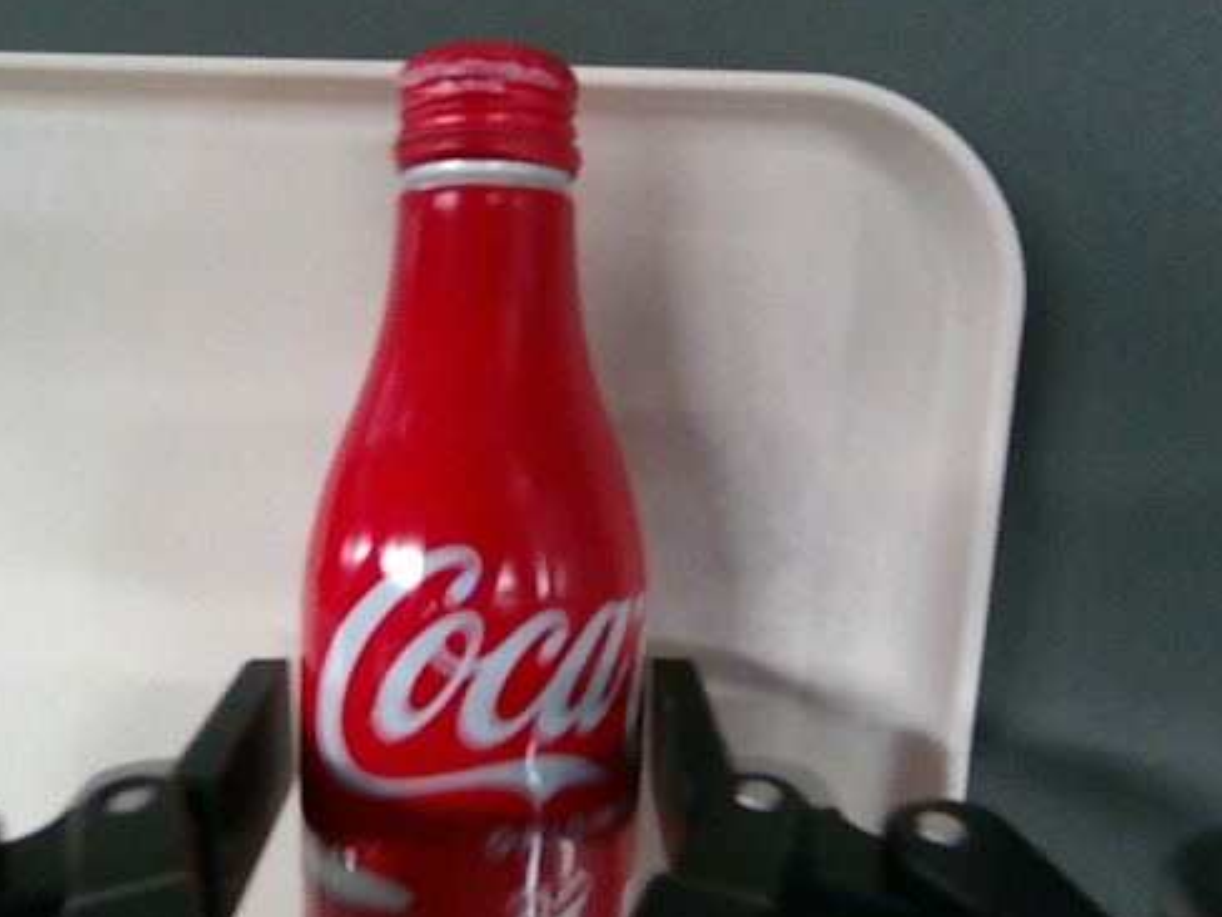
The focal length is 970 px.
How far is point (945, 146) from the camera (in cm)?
15.4
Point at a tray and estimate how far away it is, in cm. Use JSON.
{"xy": [6, 399], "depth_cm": 20.8}
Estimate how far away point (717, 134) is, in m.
0.170
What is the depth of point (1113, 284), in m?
0.155
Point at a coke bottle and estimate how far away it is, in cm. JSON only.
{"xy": [477, 597], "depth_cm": 12.2}
